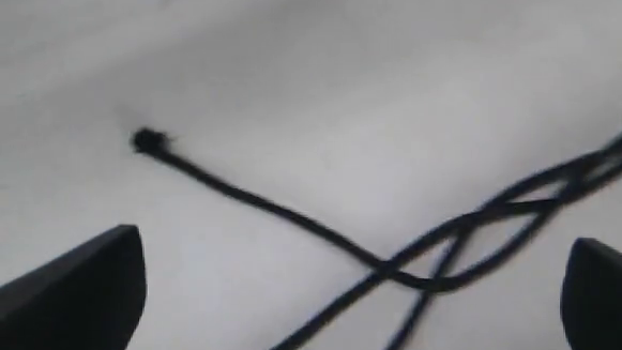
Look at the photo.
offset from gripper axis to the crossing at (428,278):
1.9 inches to the right; 4.0 inches down
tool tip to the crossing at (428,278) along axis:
5.8 inches
